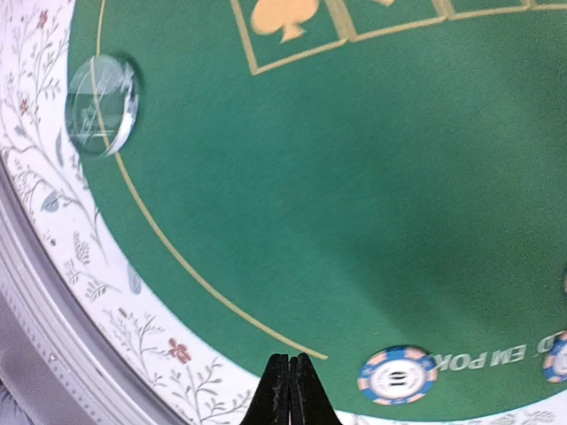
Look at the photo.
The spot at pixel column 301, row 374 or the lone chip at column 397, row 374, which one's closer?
the spot at pixel column 301, row 374

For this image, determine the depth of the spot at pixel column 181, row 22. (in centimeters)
about 12.7 cm

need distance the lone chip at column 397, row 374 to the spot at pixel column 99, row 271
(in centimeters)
about 19.6 cm

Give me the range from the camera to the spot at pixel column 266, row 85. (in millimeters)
about 123 mm

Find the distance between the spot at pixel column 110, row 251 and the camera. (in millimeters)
about 171 mm

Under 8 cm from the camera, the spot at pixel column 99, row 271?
no

